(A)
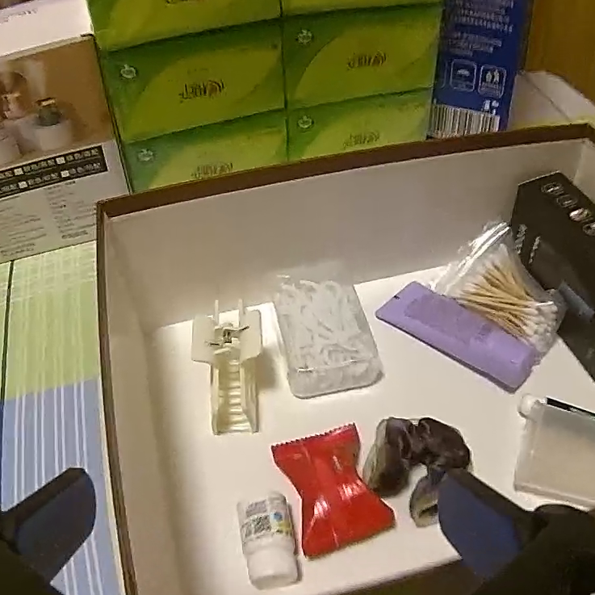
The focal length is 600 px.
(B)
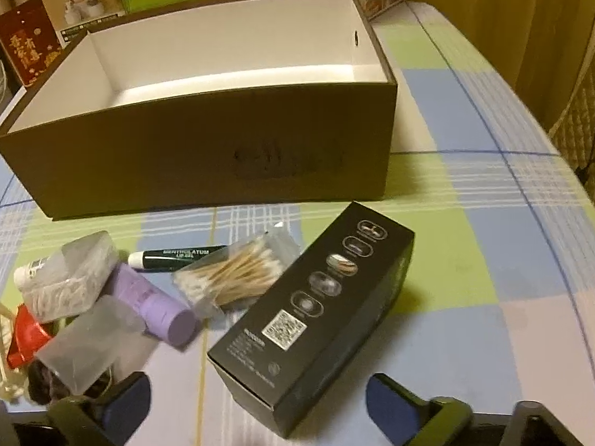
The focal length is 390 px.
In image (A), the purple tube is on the right.
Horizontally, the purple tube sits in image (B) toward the left.
